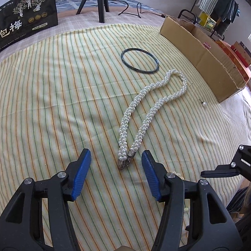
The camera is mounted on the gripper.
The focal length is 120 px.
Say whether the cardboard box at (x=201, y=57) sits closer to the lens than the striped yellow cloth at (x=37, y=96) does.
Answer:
No
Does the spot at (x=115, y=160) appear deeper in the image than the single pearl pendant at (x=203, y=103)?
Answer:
No
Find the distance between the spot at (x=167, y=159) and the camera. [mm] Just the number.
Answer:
134
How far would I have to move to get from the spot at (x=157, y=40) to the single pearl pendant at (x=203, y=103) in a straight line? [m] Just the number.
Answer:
0.184
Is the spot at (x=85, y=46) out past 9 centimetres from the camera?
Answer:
Yes
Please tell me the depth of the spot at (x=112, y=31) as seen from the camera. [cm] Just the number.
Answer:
20.7
